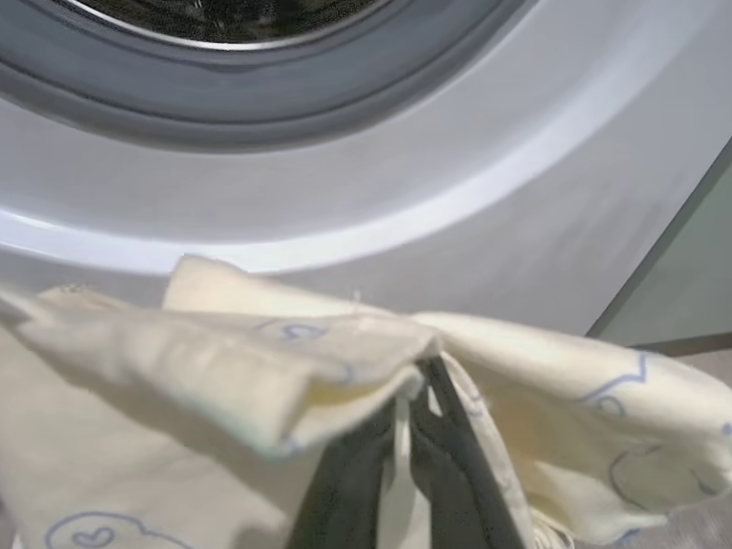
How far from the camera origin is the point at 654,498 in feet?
0.38

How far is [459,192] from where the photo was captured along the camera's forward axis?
29.7 centimetres

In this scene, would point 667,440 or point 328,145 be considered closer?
point 667,440

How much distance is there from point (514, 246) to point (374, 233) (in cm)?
9.7

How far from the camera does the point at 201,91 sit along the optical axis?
250 mm

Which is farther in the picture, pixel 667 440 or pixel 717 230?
pixel 717 230

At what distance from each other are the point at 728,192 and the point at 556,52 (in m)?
0.18

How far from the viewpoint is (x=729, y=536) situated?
44.4cm

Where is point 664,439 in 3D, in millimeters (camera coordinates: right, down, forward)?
(66, 37, 101)

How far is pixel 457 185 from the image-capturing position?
0.30 metres

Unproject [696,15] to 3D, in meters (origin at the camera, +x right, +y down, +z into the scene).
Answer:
(0.158, -0.125, 0.220)

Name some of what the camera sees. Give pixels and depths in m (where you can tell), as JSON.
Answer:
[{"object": "clothes", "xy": [198, 376]}, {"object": "washing machine", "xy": [466, 187], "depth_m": 0.296}]

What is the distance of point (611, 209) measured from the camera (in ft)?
1.03

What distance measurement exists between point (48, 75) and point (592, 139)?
27.1 centimetres

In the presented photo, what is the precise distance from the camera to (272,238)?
1.014 feet

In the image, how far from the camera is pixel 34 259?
27.1 centimetres

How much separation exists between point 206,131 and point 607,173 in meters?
0.23
